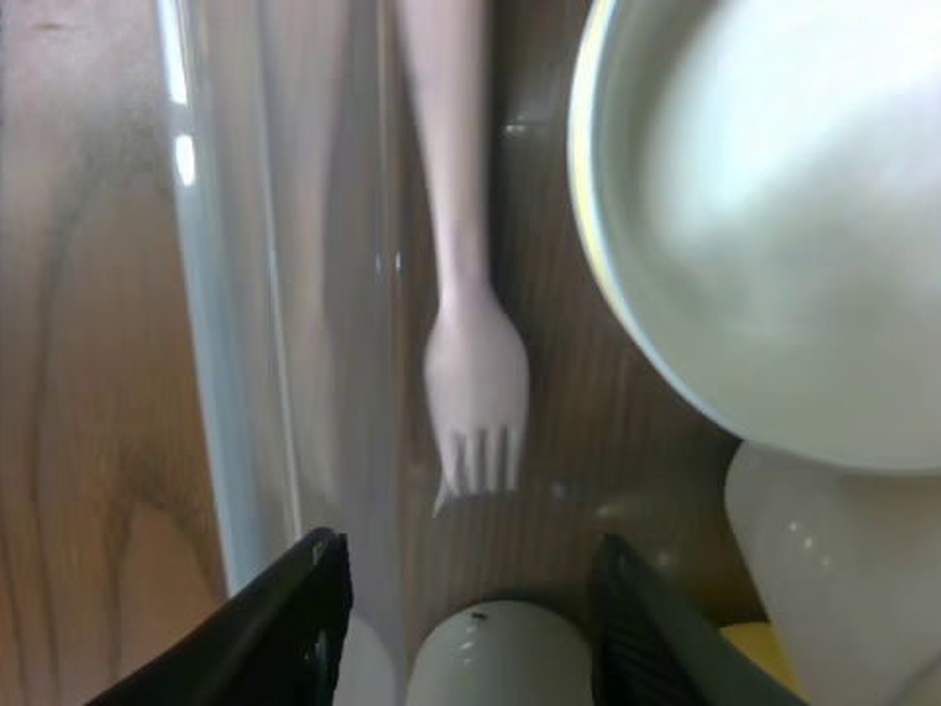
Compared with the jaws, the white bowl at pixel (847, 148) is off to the right.
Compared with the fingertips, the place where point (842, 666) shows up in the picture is lower.
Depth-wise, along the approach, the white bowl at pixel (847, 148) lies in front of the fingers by 4 inches.
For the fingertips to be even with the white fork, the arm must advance 4 inches.
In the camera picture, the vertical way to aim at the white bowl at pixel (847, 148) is up.
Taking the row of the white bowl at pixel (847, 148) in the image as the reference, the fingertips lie below it.
